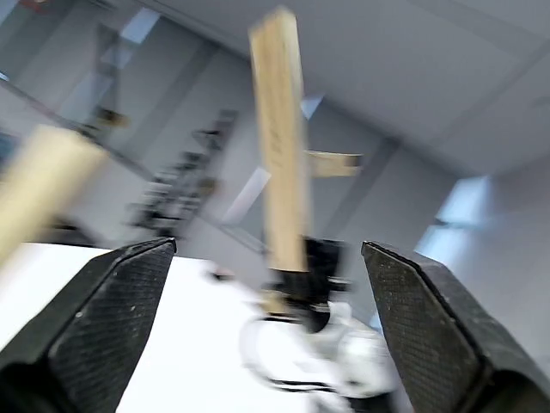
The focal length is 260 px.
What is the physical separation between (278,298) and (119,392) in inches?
9.06

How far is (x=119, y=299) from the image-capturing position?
0.215 feet

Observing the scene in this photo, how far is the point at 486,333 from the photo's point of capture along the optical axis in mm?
51

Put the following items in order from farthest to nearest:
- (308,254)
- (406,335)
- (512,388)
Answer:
(308,254)
(406,335)
(512,388)

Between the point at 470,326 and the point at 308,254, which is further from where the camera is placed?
the point at 308,254

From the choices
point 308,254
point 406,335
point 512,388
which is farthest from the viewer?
point 308,254

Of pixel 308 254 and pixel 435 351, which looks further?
pixel 308 254

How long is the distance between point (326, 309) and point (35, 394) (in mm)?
256

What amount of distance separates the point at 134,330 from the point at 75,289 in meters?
0.02

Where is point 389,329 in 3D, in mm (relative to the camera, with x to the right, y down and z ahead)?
(35, 32, 80)

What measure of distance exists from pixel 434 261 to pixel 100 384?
8.8 cm

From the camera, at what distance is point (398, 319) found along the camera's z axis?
0.07 meters

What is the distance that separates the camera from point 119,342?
0.215ft

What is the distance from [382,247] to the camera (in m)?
0.09

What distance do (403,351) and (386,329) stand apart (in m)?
0.01

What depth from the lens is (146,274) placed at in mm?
79

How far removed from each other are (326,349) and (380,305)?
10.47 inches

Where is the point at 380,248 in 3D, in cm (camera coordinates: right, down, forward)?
(3.6, 0.8, 8.8)

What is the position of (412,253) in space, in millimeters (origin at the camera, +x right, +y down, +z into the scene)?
(42, 9, 79)

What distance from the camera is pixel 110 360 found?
6.2cm

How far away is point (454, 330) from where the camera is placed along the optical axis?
0.05 m

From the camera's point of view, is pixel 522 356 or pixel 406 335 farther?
pixel 406 335

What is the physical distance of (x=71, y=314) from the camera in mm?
51
